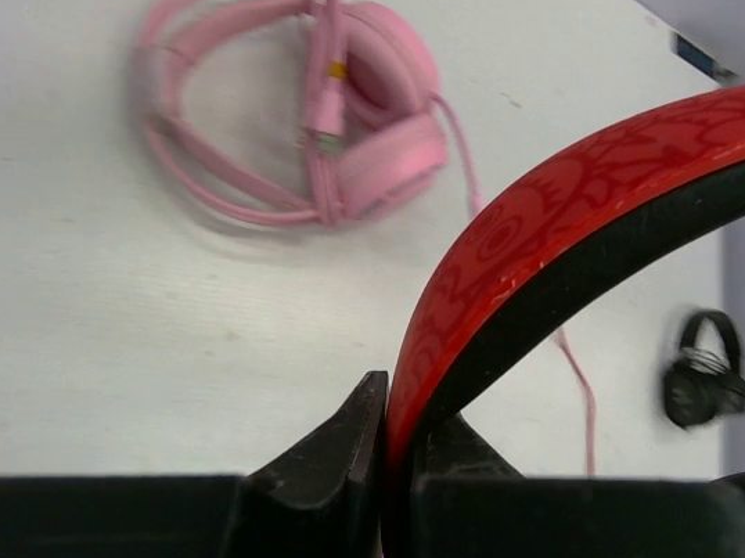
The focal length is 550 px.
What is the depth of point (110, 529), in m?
0.03
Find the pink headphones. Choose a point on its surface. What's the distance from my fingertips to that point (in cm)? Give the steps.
Where the fingertips would meet: at (407, 386), depth ≈ 14.9 cm
Pink headphones: at (371, 67), depth ≈ 37.8 cm
Ahead = object depth - fingertip depth = 37.8 - 14.9 = 22.9 cm
Right of the fingertips ≈ -3.3 cm
Down from the fingertips ≈ -19.7 cm
Distance = sqrt(ahead^2 + right^2 + down^2) = sqrt(22.9^2 + (-3.3)^2 + (-19.7)^2) = 30.4 cm
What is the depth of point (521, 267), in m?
0.08
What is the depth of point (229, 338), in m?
0.40
